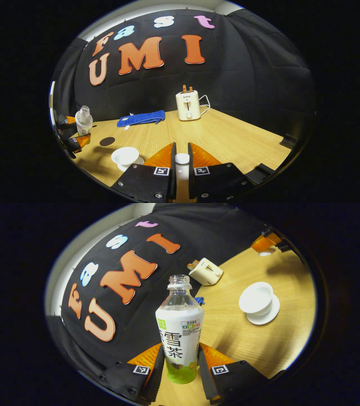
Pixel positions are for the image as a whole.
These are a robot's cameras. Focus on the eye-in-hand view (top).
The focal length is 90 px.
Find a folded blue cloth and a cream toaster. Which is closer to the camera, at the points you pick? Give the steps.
Folded blue cloth: pixel (139, 118), depth ≈ 55.9 cm
Cream toaster: pixel (188, 105), depth ≈ 47.9 cm
Comparison: 47.9 < 55.9
Closer: cream toaster
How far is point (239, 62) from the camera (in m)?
0.57
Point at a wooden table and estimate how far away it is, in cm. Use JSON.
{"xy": [225, 138], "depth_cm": 26.5}
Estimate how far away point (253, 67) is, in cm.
51.5
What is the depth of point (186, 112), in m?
0.48
